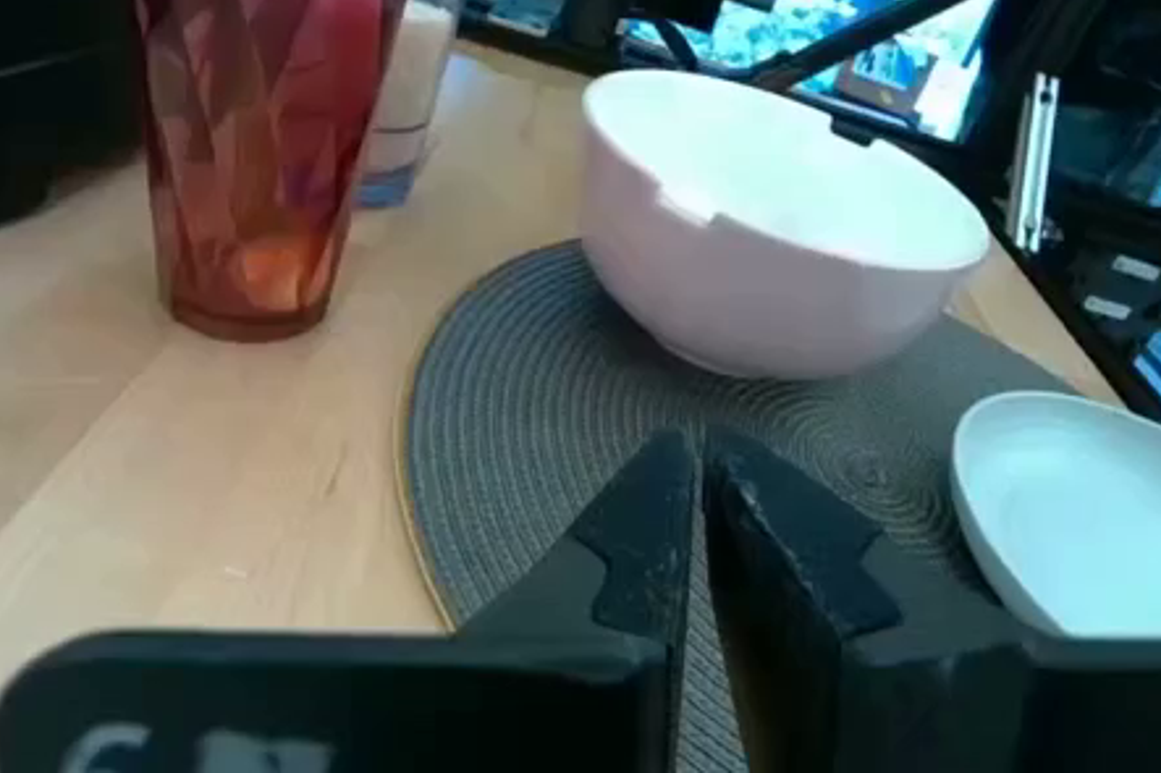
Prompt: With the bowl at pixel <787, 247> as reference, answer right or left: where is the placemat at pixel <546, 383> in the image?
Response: Left.

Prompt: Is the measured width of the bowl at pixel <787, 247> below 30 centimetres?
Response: Yep.

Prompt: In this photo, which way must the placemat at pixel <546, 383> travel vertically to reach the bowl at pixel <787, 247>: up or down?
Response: Up.

